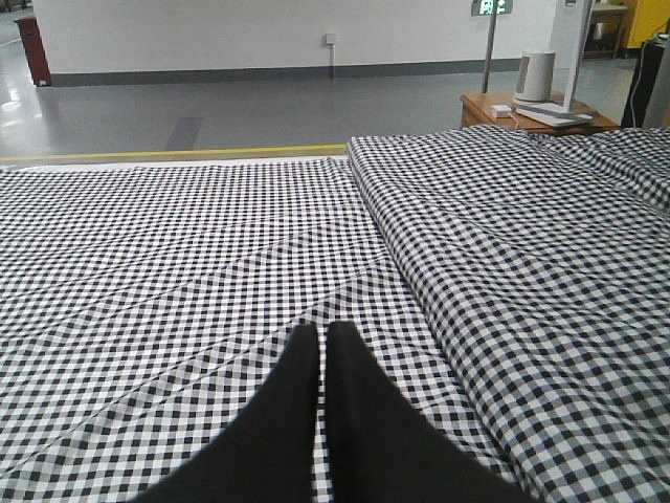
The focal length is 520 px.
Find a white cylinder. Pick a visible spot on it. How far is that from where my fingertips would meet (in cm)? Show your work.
Where the fingertips would meet: pixel (324, 357), depth ≈ 12.0 cm
White cylinder: pixel (536, 70), depth ≈ 189.4 cm
Ahead = object depth − fingertip depth = 189.4 − 12.0 = 177.4 cm
Right of the fingertips ≈ 77.3 cm
Down from the fingertips ≈ -60.2 cm
Total distance = √(ahead² + right² + down²) = √(177.4² + 77.3² + (-60.2)²) = 202.7 cm
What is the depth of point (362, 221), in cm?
113.7
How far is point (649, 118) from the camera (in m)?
2.076
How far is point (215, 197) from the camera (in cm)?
128.3
